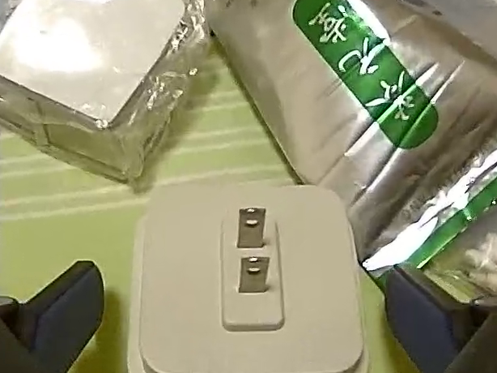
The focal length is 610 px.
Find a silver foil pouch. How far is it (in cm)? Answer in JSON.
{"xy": [383, 107], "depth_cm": 18.7}
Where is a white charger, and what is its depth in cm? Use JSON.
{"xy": [244, 319], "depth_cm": 14.0}
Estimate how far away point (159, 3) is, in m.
0.204
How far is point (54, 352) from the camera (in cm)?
11.3
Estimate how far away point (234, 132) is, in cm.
21.3
